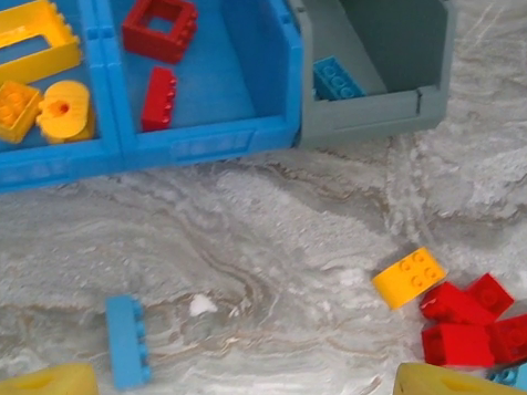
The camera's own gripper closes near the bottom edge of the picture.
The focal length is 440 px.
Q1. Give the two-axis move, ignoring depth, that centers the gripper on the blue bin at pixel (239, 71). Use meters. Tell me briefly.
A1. It needs 0.006 m left and 0.019 m up.

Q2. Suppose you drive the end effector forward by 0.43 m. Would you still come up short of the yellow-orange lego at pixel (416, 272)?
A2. no

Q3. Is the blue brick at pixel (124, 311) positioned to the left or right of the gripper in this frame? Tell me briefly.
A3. Left, I think.

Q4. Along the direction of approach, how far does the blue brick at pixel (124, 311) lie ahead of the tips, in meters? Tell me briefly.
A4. Approx. 0.184 m.

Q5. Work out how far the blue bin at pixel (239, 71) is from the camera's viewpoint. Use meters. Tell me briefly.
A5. Somewhere near 0.466 m.

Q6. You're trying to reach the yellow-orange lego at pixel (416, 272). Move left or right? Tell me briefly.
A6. For the yellow-orange lego at pixel (416, 272), it's right.

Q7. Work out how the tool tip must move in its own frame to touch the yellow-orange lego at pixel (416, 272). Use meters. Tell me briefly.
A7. Move 0.147 m right, 0.125 m down and 0.248 m forward.

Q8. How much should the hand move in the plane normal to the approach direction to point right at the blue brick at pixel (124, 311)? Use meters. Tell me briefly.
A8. The gripper should go 0.086 m left and 0.119 m down.

